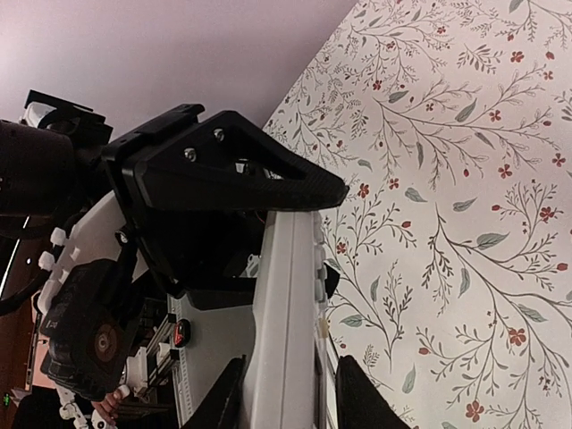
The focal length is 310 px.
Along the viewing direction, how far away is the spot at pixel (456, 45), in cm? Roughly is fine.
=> 30
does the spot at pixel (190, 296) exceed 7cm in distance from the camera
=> Yes
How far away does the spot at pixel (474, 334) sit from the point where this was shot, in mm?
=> 216
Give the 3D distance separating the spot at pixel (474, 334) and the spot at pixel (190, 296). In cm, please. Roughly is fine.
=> 23
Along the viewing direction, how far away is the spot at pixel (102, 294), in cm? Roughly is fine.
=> 10
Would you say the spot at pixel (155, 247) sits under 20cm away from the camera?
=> Yes
